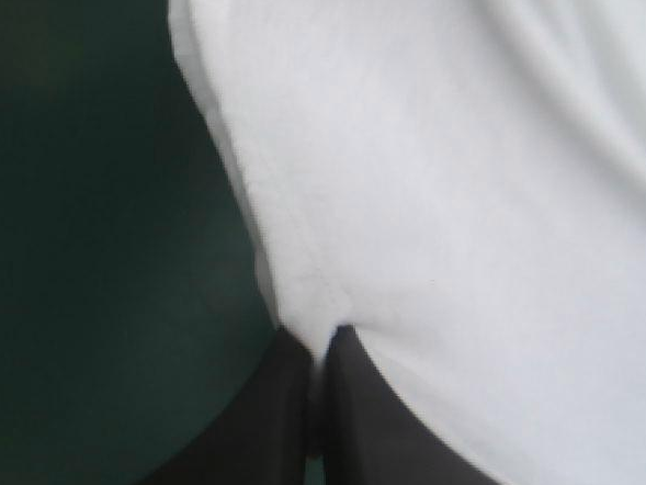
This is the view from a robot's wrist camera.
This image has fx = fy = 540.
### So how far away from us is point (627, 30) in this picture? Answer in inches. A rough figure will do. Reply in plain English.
Point (627, 30) sits 10 in from the camera.

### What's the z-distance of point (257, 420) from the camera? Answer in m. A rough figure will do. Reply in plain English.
Point (257, 420) is at a depth of 0.08 m.

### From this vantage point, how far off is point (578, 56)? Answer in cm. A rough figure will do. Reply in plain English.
In this image, the depth of point (578, 56) is roughly 25 cm.

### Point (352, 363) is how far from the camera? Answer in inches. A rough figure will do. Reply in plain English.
Point (352, 363) appears at a camera distance of 4 in.

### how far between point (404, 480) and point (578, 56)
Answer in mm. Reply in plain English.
In the real scene, point (404, 480) and point (578, 56) are separated by 247 mm, point to point.

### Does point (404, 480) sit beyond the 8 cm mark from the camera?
no

